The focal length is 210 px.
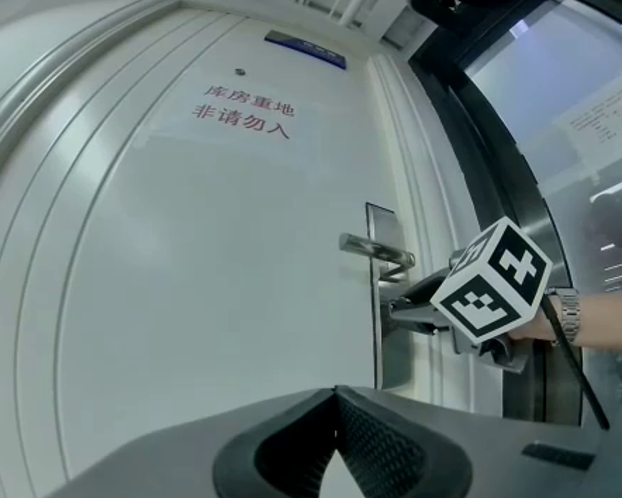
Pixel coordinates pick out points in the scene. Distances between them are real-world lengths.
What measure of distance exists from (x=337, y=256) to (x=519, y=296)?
246 millimetres

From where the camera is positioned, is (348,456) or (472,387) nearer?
(348,456)

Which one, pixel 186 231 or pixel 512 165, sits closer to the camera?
pixel 186 231

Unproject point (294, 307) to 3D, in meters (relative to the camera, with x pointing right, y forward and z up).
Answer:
(-0.022, 0.275, -0.077)

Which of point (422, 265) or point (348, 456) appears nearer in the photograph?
point (348, 456)

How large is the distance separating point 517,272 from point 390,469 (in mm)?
160

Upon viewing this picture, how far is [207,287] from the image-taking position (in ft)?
0.81

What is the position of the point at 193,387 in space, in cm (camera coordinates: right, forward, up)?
(-13.8, 19.5, -15.2)

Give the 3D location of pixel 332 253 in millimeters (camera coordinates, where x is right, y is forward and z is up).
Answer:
(34, 328, -7)

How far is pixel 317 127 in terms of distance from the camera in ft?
1.44

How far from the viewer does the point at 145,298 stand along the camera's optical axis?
0.707 ft

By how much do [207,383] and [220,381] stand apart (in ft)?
0.05

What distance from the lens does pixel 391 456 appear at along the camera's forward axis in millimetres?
53

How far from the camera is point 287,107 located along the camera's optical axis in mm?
434

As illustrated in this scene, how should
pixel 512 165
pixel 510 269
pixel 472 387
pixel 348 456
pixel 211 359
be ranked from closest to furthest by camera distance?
pixel 348 456 < pixel 510 269 < pixel 211 359 < pixel 472 387 < pixel 512 165

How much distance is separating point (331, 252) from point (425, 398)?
0.939 feet

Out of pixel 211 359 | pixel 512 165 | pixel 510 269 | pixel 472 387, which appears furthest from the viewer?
pixel 512 165

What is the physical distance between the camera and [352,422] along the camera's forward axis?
7.8cm

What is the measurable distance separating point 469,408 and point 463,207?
471 mm

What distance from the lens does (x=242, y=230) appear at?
0.29m

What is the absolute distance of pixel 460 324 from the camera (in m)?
0.16

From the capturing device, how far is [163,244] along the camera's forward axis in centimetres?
24.8

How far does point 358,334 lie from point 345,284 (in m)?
0.08
